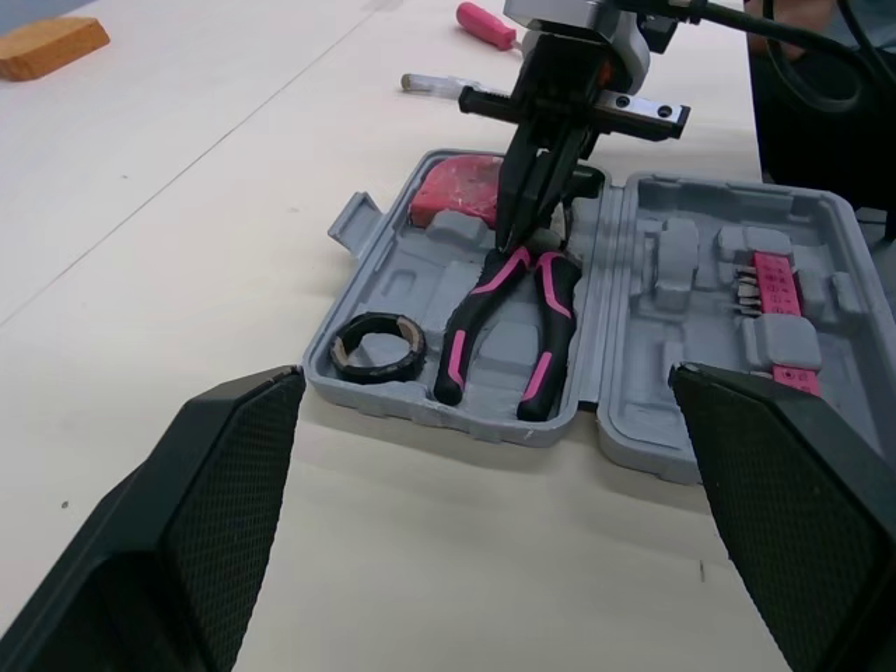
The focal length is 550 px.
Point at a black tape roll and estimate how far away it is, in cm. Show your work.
Position in the image: (406, 370)
Endpoints: (331, 348), (426, 348)
Size in the image = 426 - 331 = 95 px
Physical size: about 4.3 cm
Depth = focal length * physical size / size in the image = 550 * 4.3 / 95 = 24.9 cm
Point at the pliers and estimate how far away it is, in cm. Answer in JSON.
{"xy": [557, 273], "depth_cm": 27.4}
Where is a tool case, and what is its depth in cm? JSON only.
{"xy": [661, 244], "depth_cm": 28.6}
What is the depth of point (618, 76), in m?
0.258
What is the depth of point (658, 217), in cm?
32.4
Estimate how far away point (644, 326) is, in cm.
25.6
